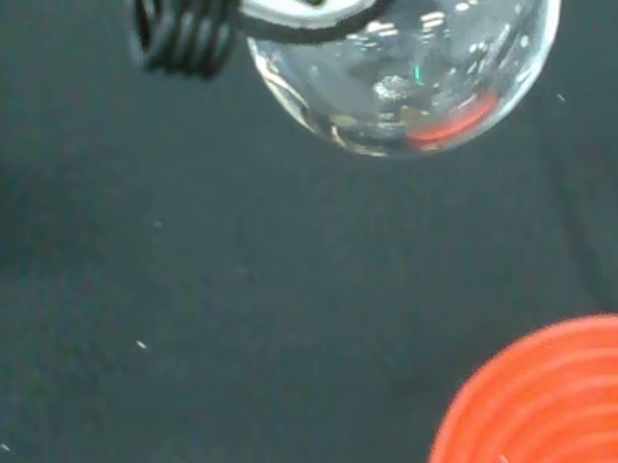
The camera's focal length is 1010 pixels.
Estimate the camera's range to pixel [416, 276]. Report lengths in mm.
316 mm.
Report the depth value at pixel [211, 198]. Report lengths in mm.
343 mm.
I'd like to know which is nearer the camera: pixel [346, 178] or pixel [446, 387].
I'd say pixel [446, 387].
is pixel [78, 50] behind pixel [427, 404] depth-wise
Reply YES or NO.
YES
Where along the depth axis is pixel [108, 314], counting from the camera? Report lengths in mm.
About 320 mm from the camera.
